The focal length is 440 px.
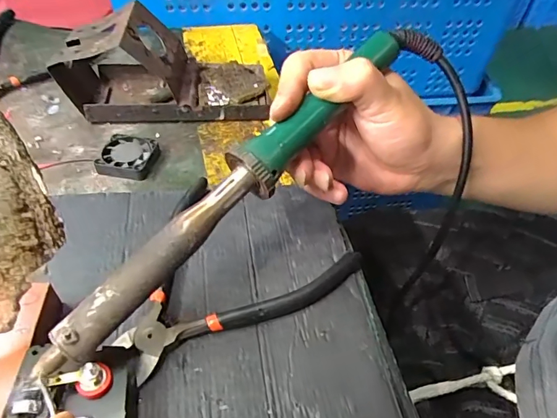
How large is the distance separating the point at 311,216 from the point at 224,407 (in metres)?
0.144

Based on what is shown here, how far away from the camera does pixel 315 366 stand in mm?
248

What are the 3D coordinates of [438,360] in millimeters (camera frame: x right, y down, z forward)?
(149, 140, 413)

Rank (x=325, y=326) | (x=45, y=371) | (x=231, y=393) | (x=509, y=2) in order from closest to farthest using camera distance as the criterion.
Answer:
(x=45, y=371), (x=231, y=393), (x=325, y=326), (x=509, y=2)

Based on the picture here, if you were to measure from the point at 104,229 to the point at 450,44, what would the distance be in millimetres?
546

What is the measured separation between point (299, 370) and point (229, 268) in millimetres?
80

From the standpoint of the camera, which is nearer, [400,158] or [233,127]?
[400,158]

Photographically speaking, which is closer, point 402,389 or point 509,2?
point 402,389

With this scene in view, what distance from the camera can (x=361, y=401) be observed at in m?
0.236

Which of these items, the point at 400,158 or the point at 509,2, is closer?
the point at 400,158

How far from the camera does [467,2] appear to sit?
0.585m

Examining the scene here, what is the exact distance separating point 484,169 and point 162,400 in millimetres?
255

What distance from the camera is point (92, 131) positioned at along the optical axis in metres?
0.387

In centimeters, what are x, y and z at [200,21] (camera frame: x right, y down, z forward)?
(-9.7, -23.3, 55.4)

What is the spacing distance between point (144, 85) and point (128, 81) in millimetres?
15

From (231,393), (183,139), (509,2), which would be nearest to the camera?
(231,393)

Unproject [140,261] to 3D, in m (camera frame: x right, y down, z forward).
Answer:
(-0.066, 0.025, 0.213)

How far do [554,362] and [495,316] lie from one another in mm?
78

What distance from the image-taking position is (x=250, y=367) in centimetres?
24.6

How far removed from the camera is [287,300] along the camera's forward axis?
0.266 metres

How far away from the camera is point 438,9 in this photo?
1.926 ft

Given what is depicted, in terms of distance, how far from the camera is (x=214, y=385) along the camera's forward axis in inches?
9.37

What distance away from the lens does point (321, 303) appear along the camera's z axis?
27.6 cm
